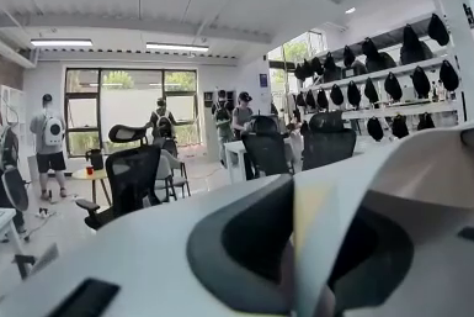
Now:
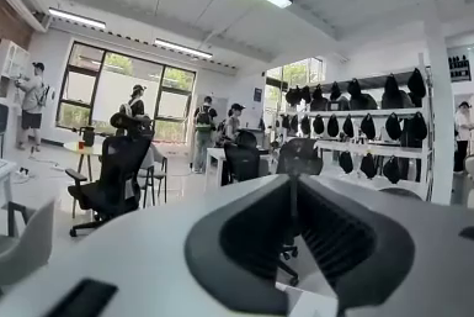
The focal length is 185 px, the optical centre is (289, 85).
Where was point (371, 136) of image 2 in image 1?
[397, 96]
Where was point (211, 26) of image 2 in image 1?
[200, 16]
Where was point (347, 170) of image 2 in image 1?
[378, 138]
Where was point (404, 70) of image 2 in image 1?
[421, 18]
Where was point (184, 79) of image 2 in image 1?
[186, 80]
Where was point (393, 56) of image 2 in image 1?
[396, 13]
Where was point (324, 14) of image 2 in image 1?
out of view
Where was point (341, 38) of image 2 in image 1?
[342, 1]
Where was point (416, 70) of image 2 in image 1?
[434, 16]
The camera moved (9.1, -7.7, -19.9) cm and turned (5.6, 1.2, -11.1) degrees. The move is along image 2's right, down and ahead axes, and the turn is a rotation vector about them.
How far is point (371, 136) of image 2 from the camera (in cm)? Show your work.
Same point in image 1: (397, 96)
Lens distortion: too large to triangulate
Depth by eye ≈ 180.7 cm
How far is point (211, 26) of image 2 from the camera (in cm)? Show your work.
Same point in image 1: (200, 16)
Lens distortion: too large to triangulate
Depth by eye ≈ 320.0 cm
